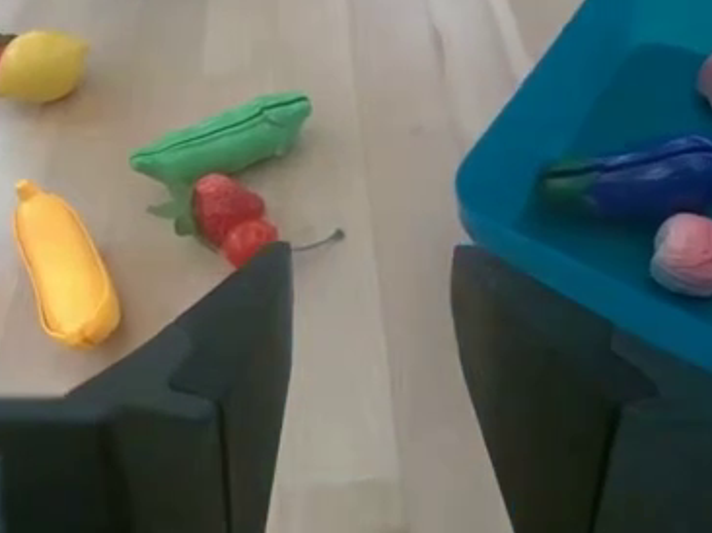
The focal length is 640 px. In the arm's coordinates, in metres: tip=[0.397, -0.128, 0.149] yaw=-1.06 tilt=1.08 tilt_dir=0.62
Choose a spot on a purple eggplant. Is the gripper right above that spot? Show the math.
Purple eggplant: pixel (640, 176)
Going straight down, the gripper lands at: (432, 516)
Offset right in the image ≈ 0.099 m
Offset up in the image ≈ 0.112 m
Image right, in the arm's axes = (cos(yaw), sin(yaw)) = (cos(-1.06), sin(-1.06)) = (0.489, -0.872)
Image up, in the arm's axes = (-sin(yaw), cos(yaw)) = (0.872, 0.489)
Move = offset right · image right + offset up · image up = 0.099 · (0.489, -0.872) + 0.112 · (0.872, 0.489) = (0.146, -0.032) m
Target = tip + move = (0.397, -0.128) + (0.146, -0.032) = (0.543, -0.160) m
Length of the move = √(0.146² + (-0.032)²) = 0.149 m
Lined up (within 0.02 m)? 0.149 ≥ 0.02, so no
